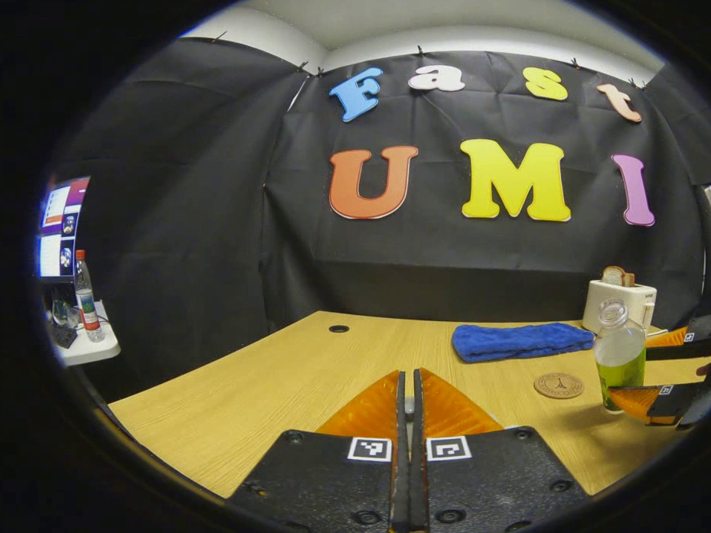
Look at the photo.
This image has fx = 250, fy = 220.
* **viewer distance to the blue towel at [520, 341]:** 38.3 cm
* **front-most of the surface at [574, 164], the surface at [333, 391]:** the surface at [333, 391]
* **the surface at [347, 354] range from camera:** 47.2 cm
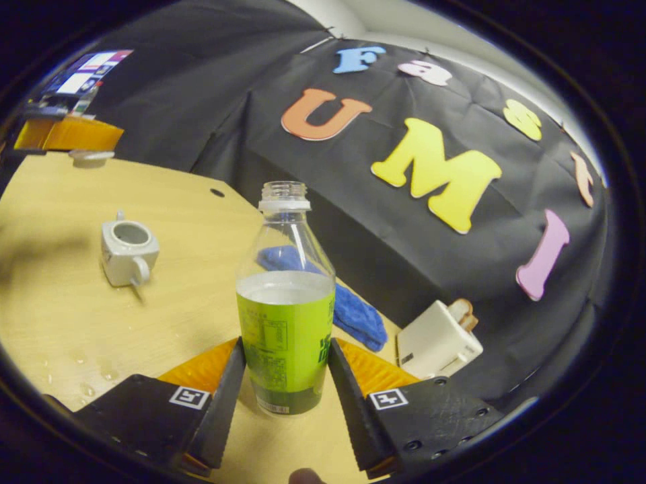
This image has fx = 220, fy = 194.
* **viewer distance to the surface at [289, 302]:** 9.8 cm
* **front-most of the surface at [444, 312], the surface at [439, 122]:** the surface at [444, 312]
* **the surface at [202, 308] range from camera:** 23.9 cm
